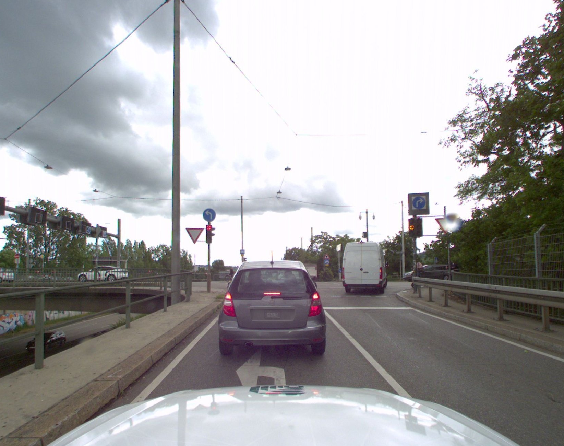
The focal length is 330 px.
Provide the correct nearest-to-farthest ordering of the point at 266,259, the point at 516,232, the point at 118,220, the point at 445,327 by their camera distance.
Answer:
the point at 266,259 → the point at 445,327 → the point at 516,232 → the point at 118,220

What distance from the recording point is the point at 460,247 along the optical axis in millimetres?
15375

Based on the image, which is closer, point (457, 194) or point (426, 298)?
point (426, 298)

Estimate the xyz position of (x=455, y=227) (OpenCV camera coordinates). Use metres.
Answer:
(8.78, 0.30, 17.22)

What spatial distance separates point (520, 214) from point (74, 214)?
8751 cm

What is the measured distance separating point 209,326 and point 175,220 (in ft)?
17.3

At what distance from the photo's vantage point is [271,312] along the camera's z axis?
5.05 metres

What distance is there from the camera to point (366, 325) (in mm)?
7700

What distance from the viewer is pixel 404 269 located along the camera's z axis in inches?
1859

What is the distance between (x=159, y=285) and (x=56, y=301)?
677 cm

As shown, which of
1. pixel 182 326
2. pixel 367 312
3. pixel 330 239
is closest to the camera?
pixel 182 326

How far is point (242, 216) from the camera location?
154ft

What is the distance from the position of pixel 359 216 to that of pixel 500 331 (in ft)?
76.1

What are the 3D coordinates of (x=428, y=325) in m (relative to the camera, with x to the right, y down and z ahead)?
(3.48, 2.42, 7.84)

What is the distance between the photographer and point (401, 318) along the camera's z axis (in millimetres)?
8841

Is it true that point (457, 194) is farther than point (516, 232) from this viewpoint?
Yes

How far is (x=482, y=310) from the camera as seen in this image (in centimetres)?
929

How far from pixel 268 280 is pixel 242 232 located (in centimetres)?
3948

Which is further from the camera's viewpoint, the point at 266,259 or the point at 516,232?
the point at 516,232

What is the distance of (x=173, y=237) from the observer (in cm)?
1164

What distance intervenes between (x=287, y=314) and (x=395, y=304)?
8.02 metres

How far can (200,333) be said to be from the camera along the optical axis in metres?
6.74

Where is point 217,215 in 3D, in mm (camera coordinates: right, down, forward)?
(-3077, -304, 15889)
